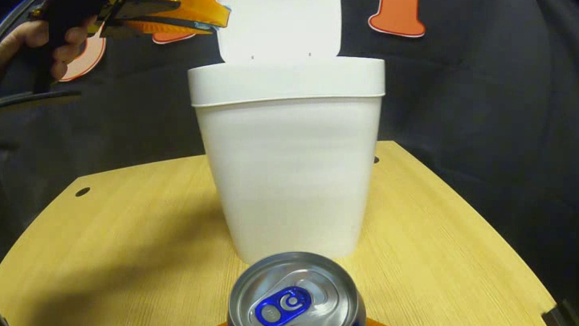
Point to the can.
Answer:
(295, 311)

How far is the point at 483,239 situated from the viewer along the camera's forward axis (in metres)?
0.279

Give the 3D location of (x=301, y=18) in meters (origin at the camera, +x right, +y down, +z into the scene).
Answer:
(0.017, -0.269, 0.352)

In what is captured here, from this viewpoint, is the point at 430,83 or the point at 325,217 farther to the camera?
the point at 430,83

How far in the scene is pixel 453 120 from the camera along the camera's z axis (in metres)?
0.619

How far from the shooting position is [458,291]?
200 millimetres

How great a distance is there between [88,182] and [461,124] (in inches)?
41.76

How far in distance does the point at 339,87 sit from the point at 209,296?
24.4 centimetres

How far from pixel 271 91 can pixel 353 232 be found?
0.183 m

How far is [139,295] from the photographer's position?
210 millimetres

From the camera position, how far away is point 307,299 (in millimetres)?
92

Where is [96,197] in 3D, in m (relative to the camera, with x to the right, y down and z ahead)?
(-0.428, 0.061, 0.449)

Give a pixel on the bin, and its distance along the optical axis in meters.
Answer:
(291, 159), 0.209 meters

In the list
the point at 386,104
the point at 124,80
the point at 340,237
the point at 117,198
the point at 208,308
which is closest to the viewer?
the point at 208,308

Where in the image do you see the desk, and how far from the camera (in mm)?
(116,254), 271 mm

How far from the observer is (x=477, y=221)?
32.2 cm

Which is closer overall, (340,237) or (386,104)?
(340,237)

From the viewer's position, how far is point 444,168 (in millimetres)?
706

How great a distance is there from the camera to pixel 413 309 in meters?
0.188

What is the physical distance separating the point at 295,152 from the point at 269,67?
7.9cm
